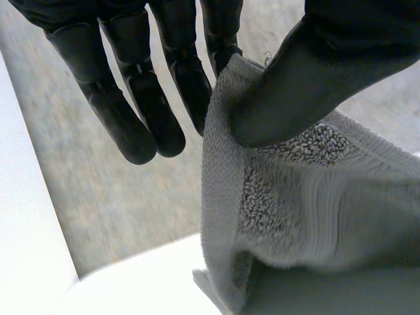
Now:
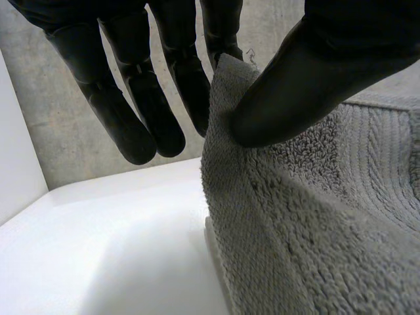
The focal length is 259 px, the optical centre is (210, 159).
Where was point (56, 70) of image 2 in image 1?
[82, 171]
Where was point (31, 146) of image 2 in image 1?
[63, 239]
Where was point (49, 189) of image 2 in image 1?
[79, 276]
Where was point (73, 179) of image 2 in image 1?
[100, 264]
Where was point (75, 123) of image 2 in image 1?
[100, 213]
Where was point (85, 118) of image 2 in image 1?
[108, 207]
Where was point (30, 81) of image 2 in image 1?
[61, 183]
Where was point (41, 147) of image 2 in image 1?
[71, 239]
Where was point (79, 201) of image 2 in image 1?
[108, 288]
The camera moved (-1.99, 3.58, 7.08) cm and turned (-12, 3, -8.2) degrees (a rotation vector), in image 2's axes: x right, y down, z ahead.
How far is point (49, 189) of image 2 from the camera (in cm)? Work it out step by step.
Same point in image 1: (79, 276)
Lens distortion: small
With the camera's turn undone = (79, 276) rotated by (12, -3, 8.2) degrees = (59, 198)
Disparity in x = 59 - 49 = 10 px
Pixels from centre = 59 - 210 = -151 px
Depth = (focal length * move right - pixels from centre * move ahead) / disparity = (259 * (-1.99) - (-151) * 7.08) / 10 = (-515.41 - (-1069.08)) / 10 = 553.67 / 10 = 55.4 cm
